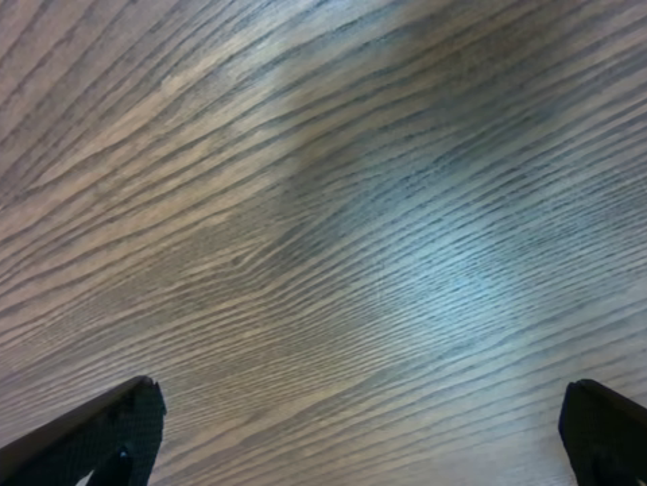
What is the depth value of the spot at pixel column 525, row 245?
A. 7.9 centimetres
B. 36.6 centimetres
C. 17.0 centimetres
C
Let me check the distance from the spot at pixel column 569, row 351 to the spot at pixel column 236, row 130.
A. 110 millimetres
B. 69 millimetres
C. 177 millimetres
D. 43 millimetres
C
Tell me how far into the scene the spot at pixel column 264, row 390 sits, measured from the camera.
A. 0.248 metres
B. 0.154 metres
A
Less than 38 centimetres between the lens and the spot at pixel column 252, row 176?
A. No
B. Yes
B
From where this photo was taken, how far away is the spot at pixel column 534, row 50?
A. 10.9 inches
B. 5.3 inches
B
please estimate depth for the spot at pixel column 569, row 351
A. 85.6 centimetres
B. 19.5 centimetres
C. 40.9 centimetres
B
